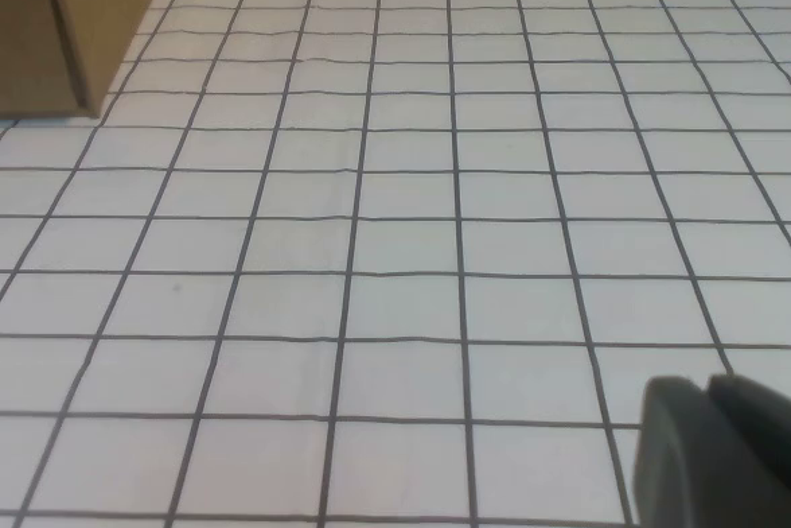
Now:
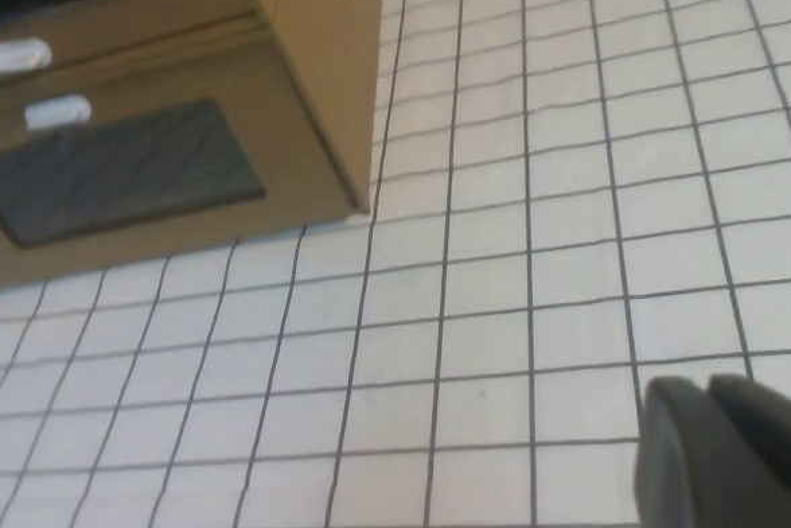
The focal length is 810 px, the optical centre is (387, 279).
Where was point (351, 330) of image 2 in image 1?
[38, 218]
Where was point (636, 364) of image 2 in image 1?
[351, 274]
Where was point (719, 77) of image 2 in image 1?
[482, 62]
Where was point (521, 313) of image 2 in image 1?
[241, 221]
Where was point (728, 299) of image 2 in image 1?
[453, 229]
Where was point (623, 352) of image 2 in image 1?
[340, 263]
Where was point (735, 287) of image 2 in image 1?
[461, 220]
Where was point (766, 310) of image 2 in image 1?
[487, 241]
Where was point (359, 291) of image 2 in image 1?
[61, 184]
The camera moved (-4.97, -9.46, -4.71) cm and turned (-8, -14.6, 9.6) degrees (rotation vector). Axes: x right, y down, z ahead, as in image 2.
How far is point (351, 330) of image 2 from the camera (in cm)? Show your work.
Same point in image 1: (38, 218)
Lens distortion: small
Corrected for the turn = (38, 218) rotated by (8, 14.6, -9.6) degrees = (245, 151)
Shift in y = 151 - 330 = -179 px
Pixels from centre = 151 - 279 = -128 px
Depth = (focal length × move down - pixels from centre × move ahead) / shift = (810 × (-9.46) - (-128) × (-4.71)) / (-179) = (-7662.6 - 602.88) / (-179) = -8265.48 / (-179) = 46.2 cm
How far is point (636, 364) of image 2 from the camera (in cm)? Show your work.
Same point in image 1: (351, 274)
Lens distortion: small
Corrected for the turn = (351, 274) rotated by (8, 14.6, -9.6) degrees = (550, 147)
Shift in y = 147 - 364 = -217 px
Pixels from centre = 147 - 279 = -132 px
Depth = (focal length × move down - pixels from centre × move ahead) / shift = (810 × (-9.46) - (-132) × (-4.71)) / (-217) = (-7662.6 - 621.72) / (-217) = -8284.32 / (-217) = 38.2 cm
